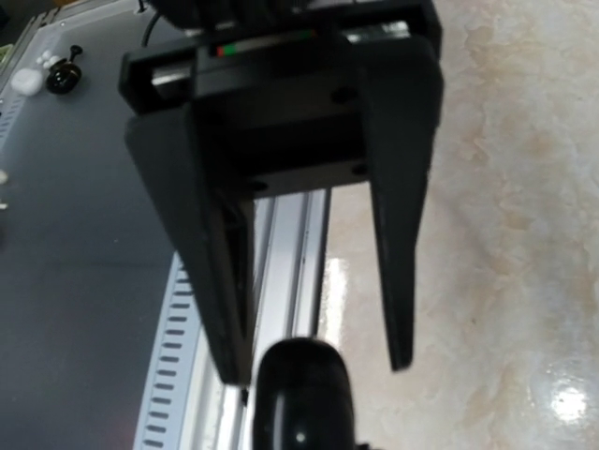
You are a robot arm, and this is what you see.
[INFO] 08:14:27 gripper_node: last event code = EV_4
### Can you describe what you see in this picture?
A black two-fingered gripper is open above a glossy, rounded black object, with a dark grey tabletop edged in metal on the left and a shiny beige marbled floor on the right.

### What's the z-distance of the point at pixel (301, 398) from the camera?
8.4cm.

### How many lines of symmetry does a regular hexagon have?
Six lines

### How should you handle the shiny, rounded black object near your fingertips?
Close your fingers on it slowly and grip it gently but firmly, since its smooth surface could slip or scratch.

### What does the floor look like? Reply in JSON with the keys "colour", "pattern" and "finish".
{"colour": "beige", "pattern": "marbled", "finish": "shiny"}

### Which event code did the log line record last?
The last event code recorded was EV_4.

